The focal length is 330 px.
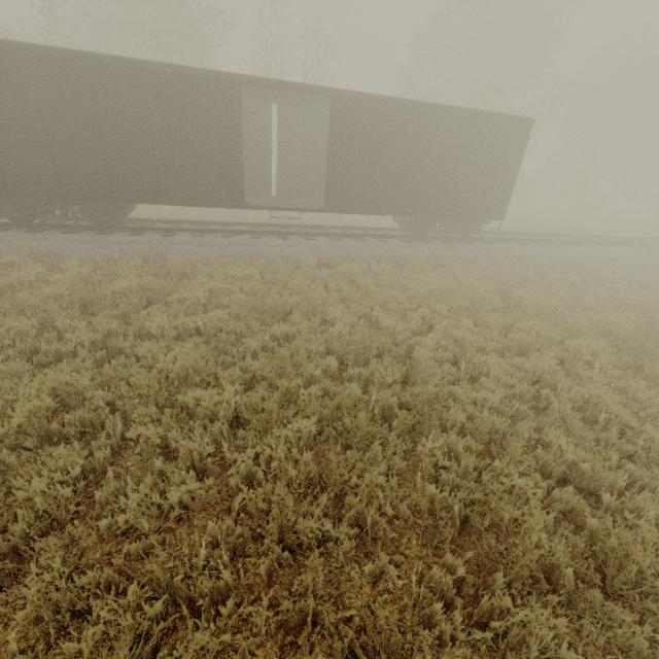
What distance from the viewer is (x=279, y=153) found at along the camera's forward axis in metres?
13.7

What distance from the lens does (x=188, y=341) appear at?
20.7 ft

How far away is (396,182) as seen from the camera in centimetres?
1215

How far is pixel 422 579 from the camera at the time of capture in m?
3.21

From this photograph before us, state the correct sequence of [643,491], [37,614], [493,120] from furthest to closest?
[493,120] > [643,491] > [37,614]

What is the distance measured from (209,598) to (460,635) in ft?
6.73

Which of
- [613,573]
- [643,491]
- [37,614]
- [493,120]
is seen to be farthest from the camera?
[493,120]

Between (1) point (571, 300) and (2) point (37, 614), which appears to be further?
(1) point (571, 300)

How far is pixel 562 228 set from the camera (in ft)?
74.7

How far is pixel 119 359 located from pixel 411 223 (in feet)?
39.1

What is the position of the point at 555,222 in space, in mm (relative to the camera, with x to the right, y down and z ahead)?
(18552, -8748, 27047)

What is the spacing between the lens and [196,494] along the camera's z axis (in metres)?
3.46

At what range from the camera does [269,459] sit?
3.76 meters

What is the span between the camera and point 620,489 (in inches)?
161

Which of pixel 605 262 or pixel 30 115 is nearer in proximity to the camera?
pixel 30 115

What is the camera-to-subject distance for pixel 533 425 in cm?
524

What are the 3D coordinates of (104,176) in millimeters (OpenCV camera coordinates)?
(-6743, -4583, 9875)

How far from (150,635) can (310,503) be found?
1.61 m

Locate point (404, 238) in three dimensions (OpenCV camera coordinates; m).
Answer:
(3.23, -3.95, 14.27)

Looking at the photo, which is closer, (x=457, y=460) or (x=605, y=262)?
(x=457, y=460)

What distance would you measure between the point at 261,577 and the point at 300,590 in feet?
1.92

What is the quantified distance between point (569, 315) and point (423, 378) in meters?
5.87

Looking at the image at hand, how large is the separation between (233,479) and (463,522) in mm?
2662
